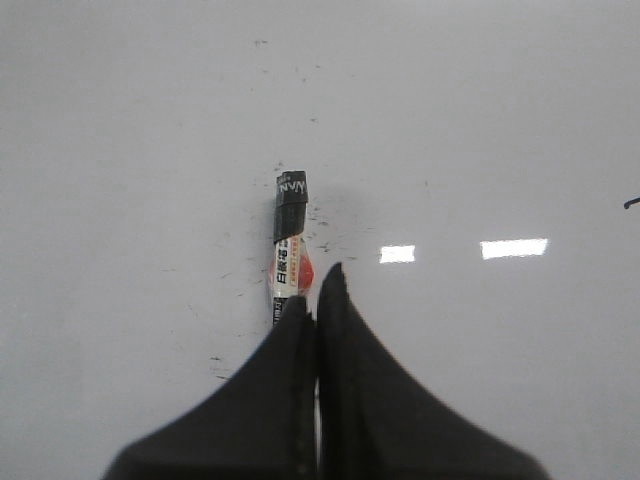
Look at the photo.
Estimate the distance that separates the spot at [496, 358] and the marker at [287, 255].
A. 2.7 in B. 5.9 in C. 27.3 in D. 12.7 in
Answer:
B
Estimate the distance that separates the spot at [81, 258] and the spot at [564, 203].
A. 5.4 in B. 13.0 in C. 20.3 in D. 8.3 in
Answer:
B
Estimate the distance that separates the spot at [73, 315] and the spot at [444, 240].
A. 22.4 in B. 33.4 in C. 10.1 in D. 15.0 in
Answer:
C
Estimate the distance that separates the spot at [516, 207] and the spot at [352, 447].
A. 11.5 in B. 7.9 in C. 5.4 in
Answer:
A
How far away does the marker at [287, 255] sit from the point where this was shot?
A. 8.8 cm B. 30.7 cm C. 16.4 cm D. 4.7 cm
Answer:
B
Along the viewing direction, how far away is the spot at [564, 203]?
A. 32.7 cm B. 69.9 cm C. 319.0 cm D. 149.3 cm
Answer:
A
